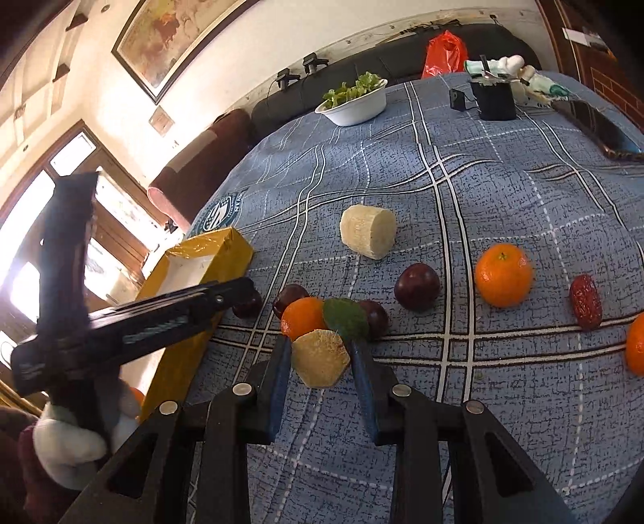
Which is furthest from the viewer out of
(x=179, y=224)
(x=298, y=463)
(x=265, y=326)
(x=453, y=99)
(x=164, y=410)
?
(x=179, y=224)

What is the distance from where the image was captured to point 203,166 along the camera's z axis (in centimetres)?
130.0

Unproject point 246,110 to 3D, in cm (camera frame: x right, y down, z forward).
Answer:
(-56.3, -132.1, 156.4)

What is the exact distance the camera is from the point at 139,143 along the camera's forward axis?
2004 mm

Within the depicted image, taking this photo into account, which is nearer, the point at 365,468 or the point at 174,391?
the point at 365,468

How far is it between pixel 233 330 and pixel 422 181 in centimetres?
22.5

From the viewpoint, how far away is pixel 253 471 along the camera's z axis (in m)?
0.123

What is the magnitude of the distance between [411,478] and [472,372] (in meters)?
0.084

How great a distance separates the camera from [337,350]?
0.112 meters

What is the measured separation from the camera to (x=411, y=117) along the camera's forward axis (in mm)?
307

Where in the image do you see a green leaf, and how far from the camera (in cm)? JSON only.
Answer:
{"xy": [346, 318], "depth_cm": 13.1}

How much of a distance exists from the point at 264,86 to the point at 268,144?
1350 mm

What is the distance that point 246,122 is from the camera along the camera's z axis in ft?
5.103

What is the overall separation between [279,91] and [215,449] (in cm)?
178.1

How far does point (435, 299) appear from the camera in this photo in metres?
0.139

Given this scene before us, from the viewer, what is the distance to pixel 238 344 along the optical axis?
0.676 feet

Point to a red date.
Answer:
[585,302]

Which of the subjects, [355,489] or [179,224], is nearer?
[355,489]

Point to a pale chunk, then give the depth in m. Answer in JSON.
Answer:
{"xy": [368, 235], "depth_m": 0.164}

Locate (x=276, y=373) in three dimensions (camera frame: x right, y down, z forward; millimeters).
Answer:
(-16, 37, 90)
